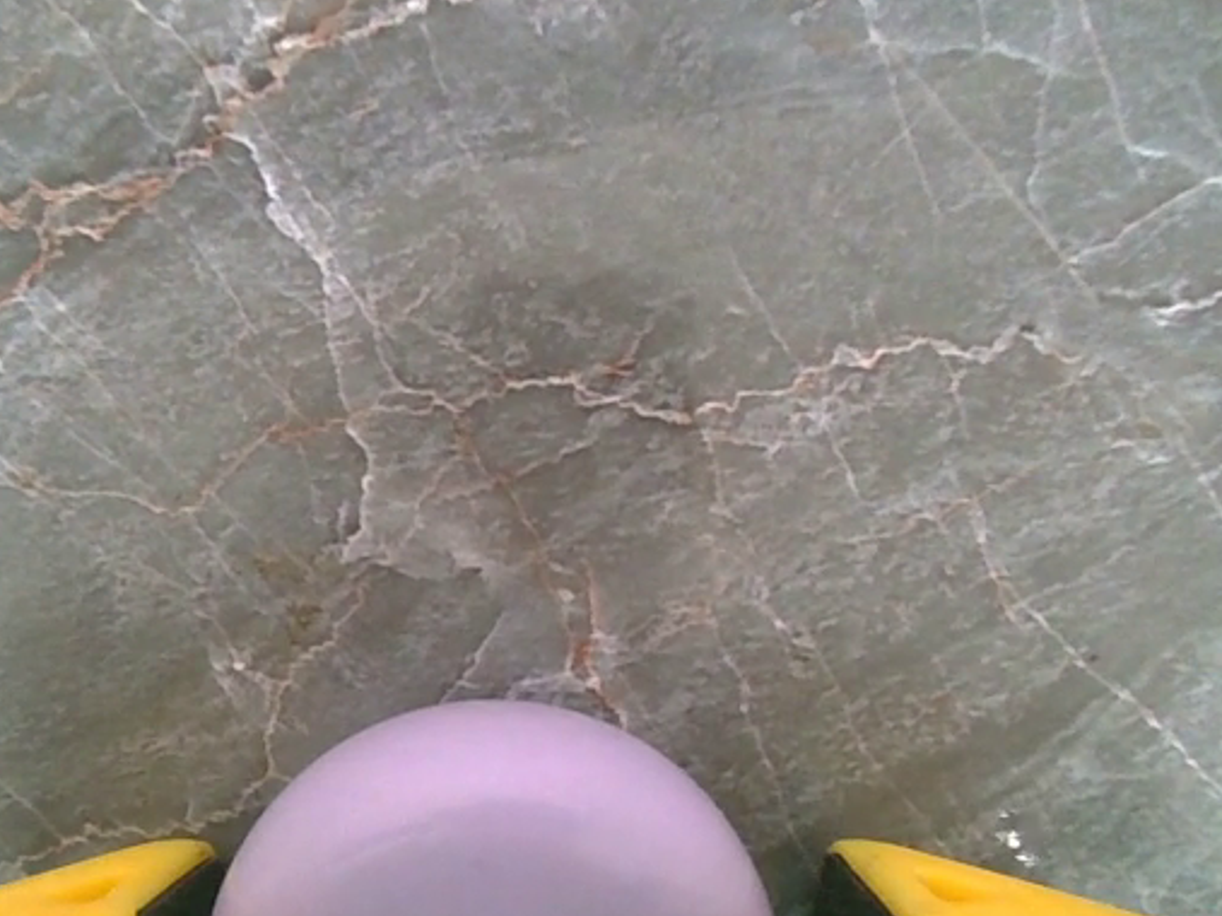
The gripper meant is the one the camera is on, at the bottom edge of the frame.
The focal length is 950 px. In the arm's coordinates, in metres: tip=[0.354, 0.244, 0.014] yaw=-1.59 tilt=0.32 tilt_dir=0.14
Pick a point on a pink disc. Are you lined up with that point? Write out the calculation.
Pink disc: pixel (495, 912)
Spot straight below the gripper: (517, 884)
Error right in the picture ≈ -0.001 m
Error up in the picture ≈ 0.008 m, ignoring height (the point only appears below the landing spot because of the viewpoint)
Picture right, in the arm's axes = (cos(yaw), sin(yaw)) = (cos(-1.59), sin(-1.59)) = (-0.019, -1.000)
Picture up, in the arm's axes = (-sin(yaw), cos(yaw)) = (1.000, -0.019)
Move = error right * picture right + error up * picture up = -0.001 * (-0.019, -1.000) + 0.008 * (1.000, -0.019) = (0.008, 0.001) m
New position = tip + move = (0.354, 0.244) + (0.008, 0.001) = (0.362, 0.245) m
Distance to move = sqrt(0.008^2 + 0.001^2) = 0.008 m
Lined up (within 0.02 m)? 0.008 < 0.02, so yes
